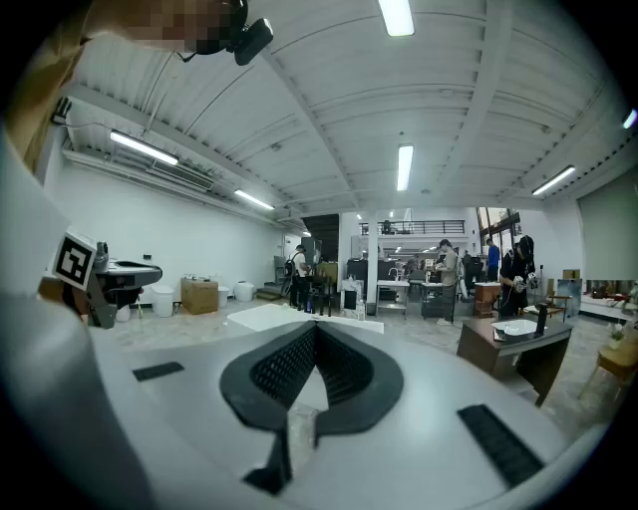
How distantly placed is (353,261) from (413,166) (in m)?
2.59

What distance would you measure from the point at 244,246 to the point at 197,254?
1461 mm

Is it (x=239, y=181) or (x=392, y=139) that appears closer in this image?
(x=392, y=139)

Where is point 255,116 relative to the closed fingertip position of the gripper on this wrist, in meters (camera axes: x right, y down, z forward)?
(-0.766, -1.683, 1.285)

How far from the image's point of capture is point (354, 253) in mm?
4925

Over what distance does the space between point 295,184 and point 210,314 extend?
10.727 ft

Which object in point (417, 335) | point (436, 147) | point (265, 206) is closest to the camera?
point (436, 147)

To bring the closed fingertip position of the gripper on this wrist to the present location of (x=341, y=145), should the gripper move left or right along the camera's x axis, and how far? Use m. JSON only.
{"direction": "right", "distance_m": 0.334}

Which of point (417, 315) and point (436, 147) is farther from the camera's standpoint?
point (417, 315)

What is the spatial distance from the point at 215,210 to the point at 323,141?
347.8 cm

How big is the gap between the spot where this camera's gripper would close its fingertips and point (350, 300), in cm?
331.2

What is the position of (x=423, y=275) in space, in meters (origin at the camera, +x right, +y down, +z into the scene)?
(2.758, 0.695, 3.485)

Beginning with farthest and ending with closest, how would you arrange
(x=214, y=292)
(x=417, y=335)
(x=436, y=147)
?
(x=214, y=292) > (x=417, y=335) > (x=436, y=147)

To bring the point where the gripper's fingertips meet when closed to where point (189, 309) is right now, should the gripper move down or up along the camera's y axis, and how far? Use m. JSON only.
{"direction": "down", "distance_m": 1.155}

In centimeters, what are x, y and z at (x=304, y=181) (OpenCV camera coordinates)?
(-30.6, -143.0, 301.0)

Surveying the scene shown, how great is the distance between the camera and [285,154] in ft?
7.14

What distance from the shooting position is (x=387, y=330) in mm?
2355

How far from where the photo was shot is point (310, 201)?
4.05m

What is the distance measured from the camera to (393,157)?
203.5cm

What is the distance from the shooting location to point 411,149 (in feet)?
4.71

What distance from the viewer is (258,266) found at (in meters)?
4.84

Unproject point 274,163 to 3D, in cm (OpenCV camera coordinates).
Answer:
(-78.9, -152.2, 240.5)

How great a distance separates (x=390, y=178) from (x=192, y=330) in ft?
14.32

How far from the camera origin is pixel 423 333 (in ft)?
6.80

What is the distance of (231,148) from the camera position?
1.93m

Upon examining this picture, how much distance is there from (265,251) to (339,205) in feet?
9.77
